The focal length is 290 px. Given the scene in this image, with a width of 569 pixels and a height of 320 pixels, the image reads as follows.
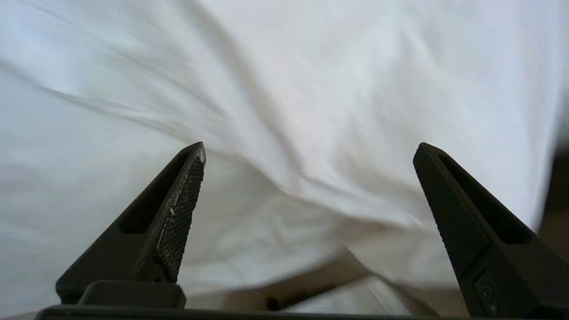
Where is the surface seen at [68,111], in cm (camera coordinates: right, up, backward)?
(-15.6, 3.8, -20.4)

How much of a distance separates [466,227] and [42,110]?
0.258m

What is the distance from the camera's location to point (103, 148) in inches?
8.83

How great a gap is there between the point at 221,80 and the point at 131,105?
0.231 ft

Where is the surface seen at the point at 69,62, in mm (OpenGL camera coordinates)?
(-151, 71, -199)

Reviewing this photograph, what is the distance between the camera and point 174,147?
0.241 m

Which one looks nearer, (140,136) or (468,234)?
(468,234)

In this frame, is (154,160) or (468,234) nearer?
(468,234)

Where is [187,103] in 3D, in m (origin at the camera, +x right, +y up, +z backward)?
(-0.079, 0.049, -0.231)

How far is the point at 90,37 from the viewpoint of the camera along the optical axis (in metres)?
0.201

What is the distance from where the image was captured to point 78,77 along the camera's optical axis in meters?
0.202

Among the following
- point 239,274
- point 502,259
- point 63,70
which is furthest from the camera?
point 239,274

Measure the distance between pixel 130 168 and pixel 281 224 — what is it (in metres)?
0.236

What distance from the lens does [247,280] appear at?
491mm

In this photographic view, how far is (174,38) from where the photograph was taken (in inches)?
8.65

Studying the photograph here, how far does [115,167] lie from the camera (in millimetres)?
236

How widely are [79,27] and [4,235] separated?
0.172 m

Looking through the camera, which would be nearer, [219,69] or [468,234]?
[468,234]

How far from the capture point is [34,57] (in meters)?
0.192

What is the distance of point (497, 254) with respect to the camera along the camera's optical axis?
0.082 meters

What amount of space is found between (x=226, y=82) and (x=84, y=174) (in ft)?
0.443

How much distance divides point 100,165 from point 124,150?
0.073 ft

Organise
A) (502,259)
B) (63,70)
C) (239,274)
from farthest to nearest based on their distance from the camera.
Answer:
(239,274) > (63,70) > (502,259)
